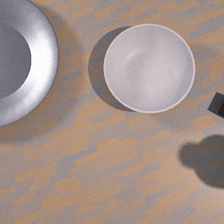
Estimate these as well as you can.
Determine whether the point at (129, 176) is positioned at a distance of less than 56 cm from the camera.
yep
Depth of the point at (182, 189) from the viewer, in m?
It's roughly 0.417 m from the lens.
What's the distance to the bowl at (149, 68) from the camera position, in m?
The depth is 0.432 m.
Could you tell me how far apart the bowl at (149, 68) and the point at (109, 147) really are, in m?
Approximately 0.130 m.
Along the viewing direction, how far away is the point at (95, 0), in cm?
44.7 cm from the camera.
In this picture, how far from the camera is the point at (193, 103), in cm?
Somewhere near 43.2 cm.
